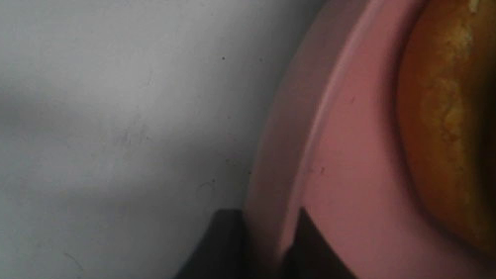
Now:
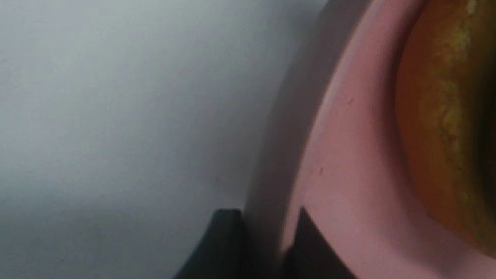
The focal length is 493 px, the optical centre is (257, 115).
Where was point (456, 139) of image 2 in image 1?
moved
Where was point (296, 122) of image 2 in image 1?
moved
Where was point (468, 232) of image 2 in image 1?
moved
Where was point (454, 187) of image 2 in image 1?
moved
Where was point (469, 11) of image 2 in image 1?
moved
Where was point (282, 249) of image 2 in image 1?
on the gripper
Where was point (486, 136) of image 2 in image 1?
moved
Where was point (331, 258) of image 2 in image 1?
on the gripper
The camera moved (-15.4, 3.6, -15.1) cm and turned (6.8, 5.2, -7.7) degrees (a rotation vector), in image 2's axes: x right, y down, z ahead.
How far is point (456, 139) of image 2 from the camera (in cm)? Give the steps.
In image 1: it moved, so can't triangulate
Estimated depth ~ 13.7 cm
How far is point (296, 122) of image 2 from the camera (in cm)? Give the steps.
In image 1: it moved, so can't triangulate
Estimated depth ~ 10.3 cm
